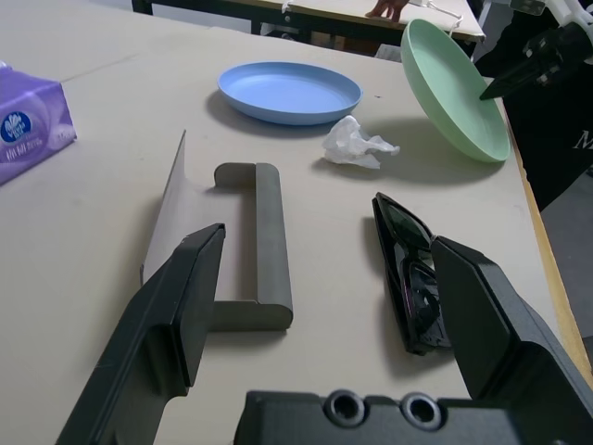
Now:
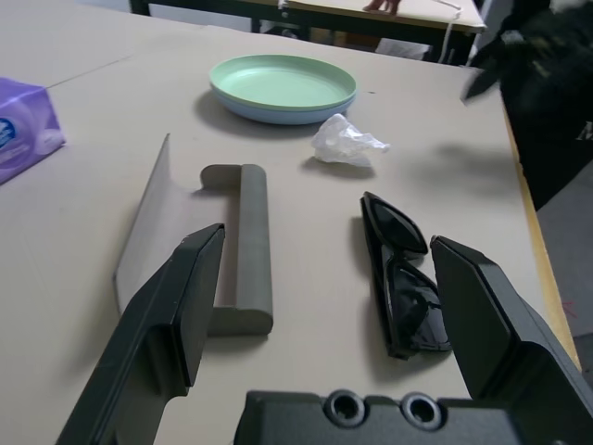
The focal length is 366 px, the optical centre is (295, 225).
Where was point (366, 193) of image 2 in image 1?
[378, 194]
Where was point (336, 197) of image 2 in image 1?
[347, 198]
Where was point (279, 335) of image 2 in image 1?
[297, 330]
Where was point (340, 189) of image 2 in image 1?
[351, 190]
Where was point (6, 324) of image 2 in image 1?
[25, 315]
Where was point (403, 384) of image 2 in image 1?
[420, 380]
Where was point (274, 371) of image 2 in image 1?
[294, 365]
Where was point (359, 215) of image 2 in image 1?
[371, 215]
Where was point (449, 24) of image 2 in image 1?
[450, 32]
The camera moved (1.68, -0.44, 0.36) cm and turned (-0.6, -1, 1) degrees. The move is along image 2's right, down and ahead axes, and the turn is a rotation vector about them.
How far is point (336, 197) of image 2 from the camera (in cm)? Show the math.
Same point in image 1: (347, 198)
Lens distortion: small
Without the rotation = (347, 198) rotated by (0.6, 1, -1) degrees = (353, 193)
Disparity in x = 353 - 336 = 17 px
Pixels from centre = 353 - 295 = 58 px
Depth = (focal length · move right - pixels from centre · move ahead) / disparity = (366 · 1.68 - 58 · 0.36) / 17 = (614.88 - 20.88) / 17 = 594 / 17 = 34.9 cm
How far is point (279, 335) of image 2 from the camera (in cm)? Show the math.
Same point in image 1: (297, 330)
Lens distortion: small
Without the rotation = (297, 330) rotated by (0.6, 1, -1) degrees = (305, 326)
Disparity in x = 305 - 279 = 26 px
Pixels from centre = 305 - 295 = 10 px
Depth = (focal length · move right - pixels from centre · move ahead) / disparity = (366 · 1.68 - 10 · 0.36) / 26 = (614.88 - 3.6) / 26 = 611.28 / 26 = 23.5 cm
